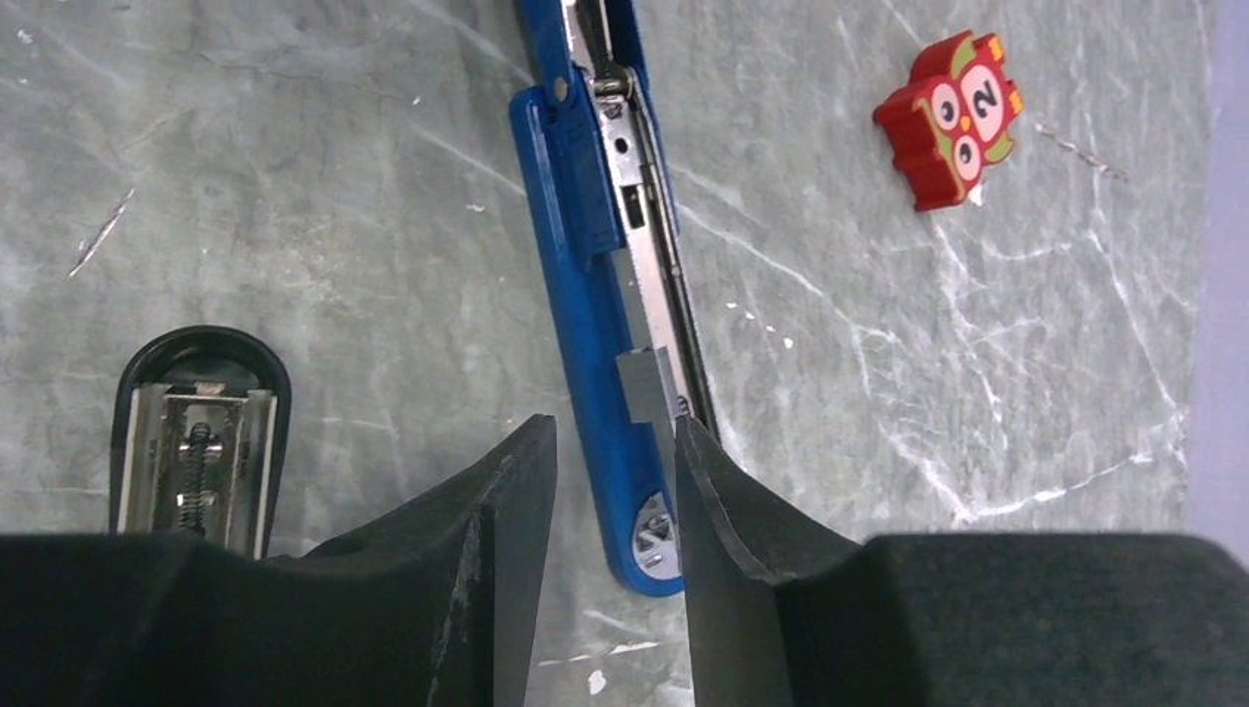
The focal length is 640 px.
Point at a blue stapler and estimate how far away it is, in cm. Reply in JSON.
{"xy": [583, 117], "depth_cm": 15.6}
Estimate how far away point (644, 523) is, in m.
0.187
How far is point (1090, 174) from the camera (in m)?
0.349
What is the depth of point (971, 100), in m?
0.256
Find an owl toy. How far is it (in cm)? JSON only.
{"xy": [947, 117], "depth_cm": 24.8}
